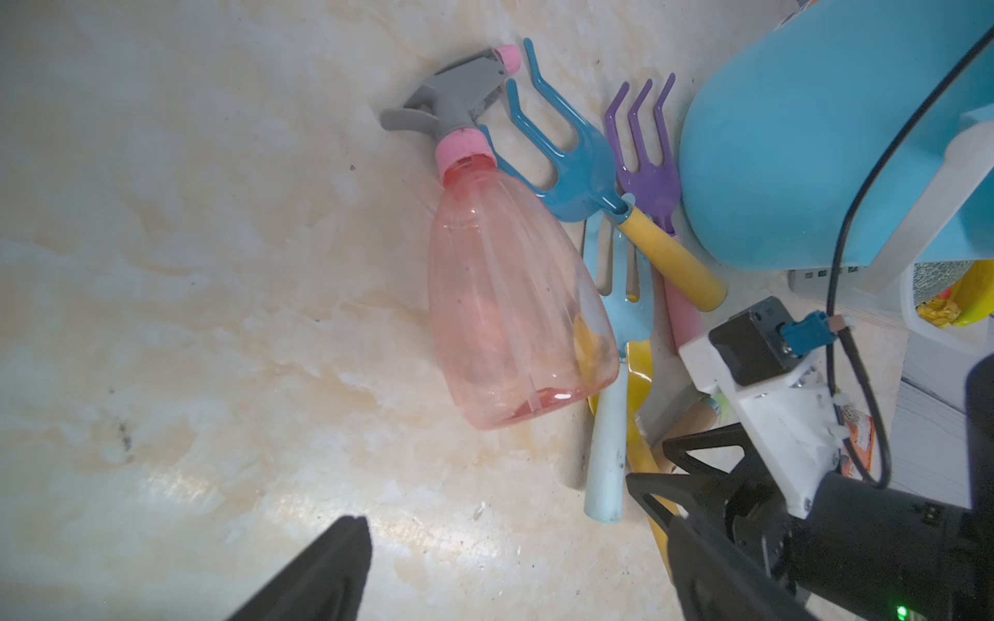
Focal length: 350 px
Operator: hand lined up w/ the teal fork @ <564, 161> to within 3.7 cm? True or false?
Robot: False
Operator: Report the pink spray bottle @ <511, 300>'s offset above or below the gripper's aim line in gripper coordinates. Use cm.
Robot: Go 3.3 cm up.
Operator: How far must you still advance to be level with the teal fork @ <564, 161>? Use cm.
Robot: Approx. 18.8 cm.
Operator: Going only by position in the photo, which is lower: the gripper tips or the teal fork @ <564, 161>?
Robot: In the photo, the gripper tips appear lower than the teal fork @ <564, 161>.
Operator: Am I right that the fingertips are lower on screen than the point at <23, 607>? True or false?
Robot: False.
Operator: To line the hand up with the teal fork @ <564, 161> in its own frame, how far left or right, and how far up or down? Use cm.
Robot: You'd move 3.8 cm right and 7.6 cm up.
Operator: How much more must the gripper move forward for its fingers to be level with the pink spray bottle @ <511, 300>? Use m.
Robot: I'd say 0.068 m.
